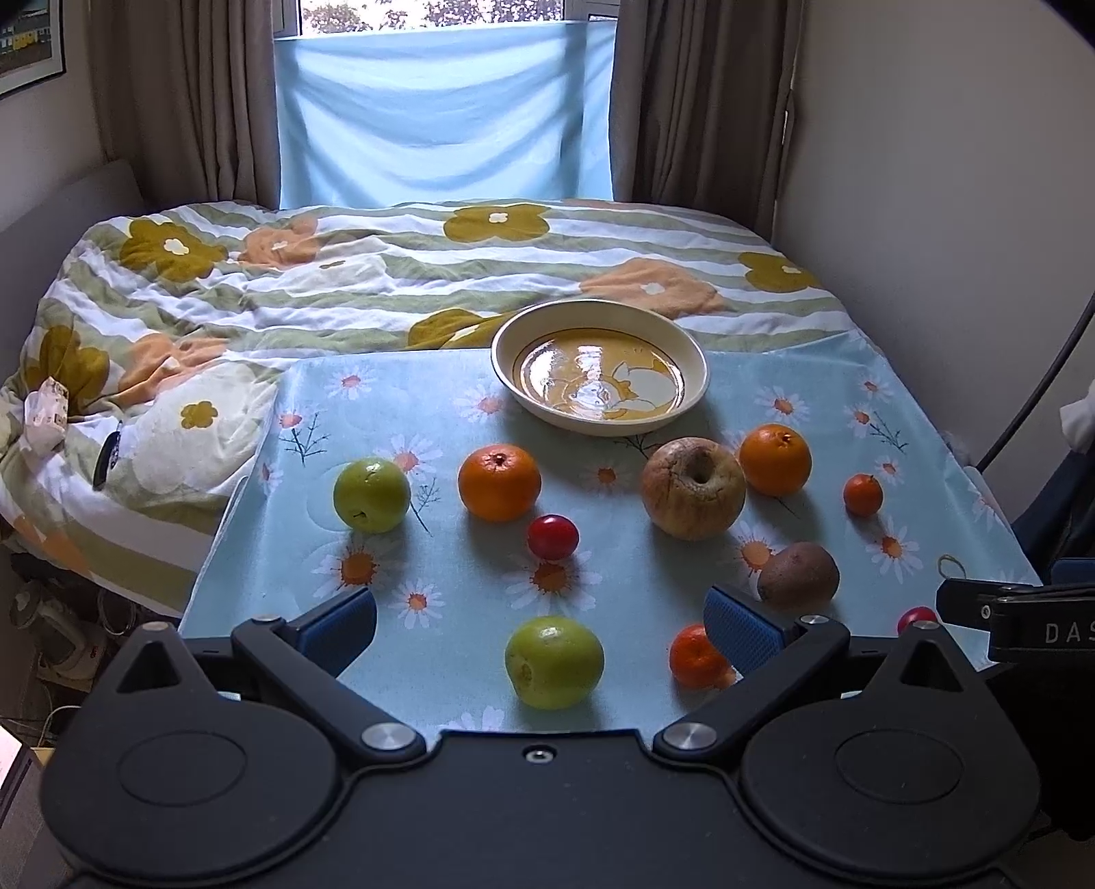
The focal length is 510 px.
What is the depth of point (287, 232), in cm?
115.1
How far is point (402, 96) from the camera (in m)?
1.247
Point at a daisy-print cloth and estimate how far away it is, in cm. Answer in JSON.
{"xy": [454, 581], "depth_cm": 33.0}
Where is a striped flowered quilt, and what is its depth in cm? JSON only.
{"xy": [169, 322], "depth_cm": 86.8}
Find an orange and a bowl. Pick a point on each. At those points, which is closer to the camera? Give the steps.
Orange: pixel (499, 476), depth ≈ 33.9 cm
Bowl: pixel (587, 365), depth ≈ 48.1 cm
Comparison: 33.9 < 48.1
Closer to the camera: orange
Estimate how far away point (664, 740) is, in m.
0.061
